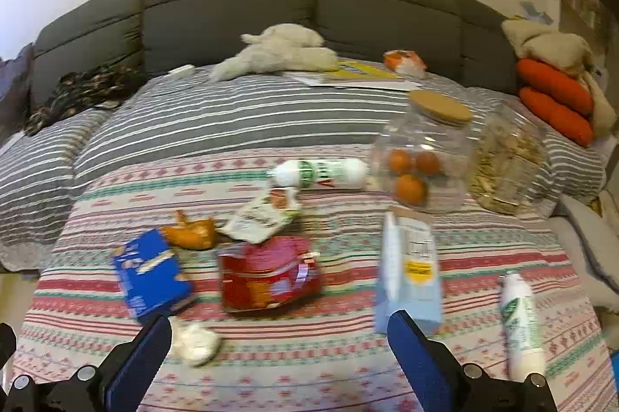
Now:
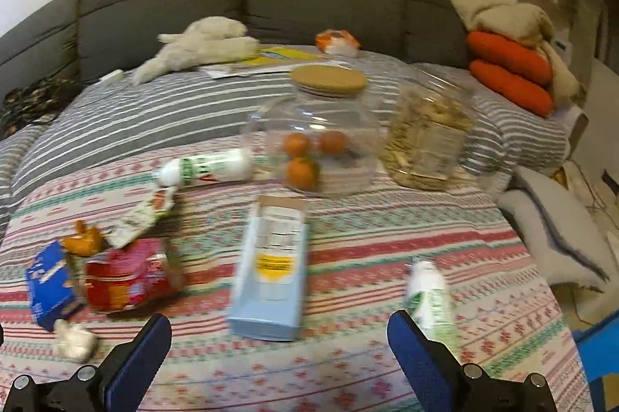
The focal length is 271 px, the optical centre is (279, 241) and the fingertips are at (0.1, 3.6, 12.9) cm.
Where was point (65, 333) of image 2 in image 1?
[178, 332]
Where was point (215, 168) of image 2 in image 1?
[335, 174]
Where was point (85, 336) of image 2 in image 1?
[208, 335]
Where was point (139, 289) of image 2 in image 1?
[285, 287]
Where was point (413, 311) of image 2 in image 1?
[511, 313]
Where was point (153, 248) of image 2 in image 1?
[302, 246]
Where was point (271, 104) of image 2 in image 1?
[398, 122]
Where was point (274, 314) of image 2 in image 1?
[425, 311]
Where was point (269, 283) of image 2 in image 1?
[416, 285]
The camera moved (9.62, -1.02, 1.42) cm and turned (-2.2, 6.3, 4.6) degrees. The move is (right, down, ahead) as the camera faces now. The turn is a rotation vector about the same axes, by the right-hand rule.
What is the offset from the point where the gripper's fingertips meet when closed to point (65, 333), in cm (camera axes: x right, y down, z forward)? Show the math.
Match in image 1: (178, 332)
Lens distortion: too large to triangulate
Estimated depth ≈ 17.2 cm
Right of the camera ≈ -19.0 cm
Down from the camera ≈ 8.2 cm
From the fingertips = (right, down, depth) - fingertips = (-19.0, 8.2, 17.2) - (0.1, 3.6, 12.9) = (-19.1, 4.6, 4.3) cm
Would closing now pinch that exact spot? no
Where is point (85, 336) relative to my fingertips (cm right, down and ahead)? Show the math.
Match in image 1: (208, 335)
Lens distortion: too large to triangulate
Estimated depth ≈ 17.6 cm
Right of the camera ≈ -16.6 cm
Down from the camera ≈ 8.1 cm
From the fingertips = (right, down, depth) - fingertips = (-16.6, 8.1, 17.6) - (0.1, 3.6, 12.9) = (-16.7, 4.5, 4.7) cm
Would closing now pinch that exact spot? no
